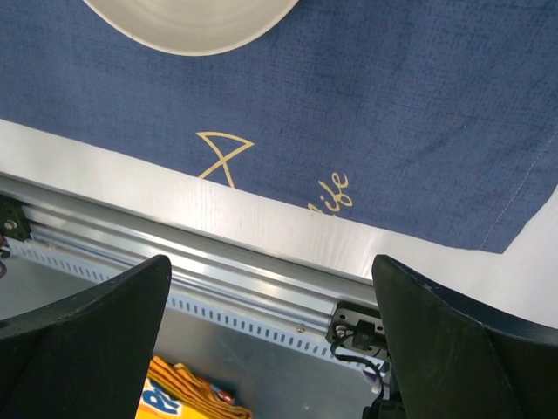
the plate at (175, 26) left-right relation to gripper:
left
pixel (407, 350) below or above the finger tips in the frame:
below
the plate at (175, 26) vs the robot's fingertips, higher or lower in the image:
higher
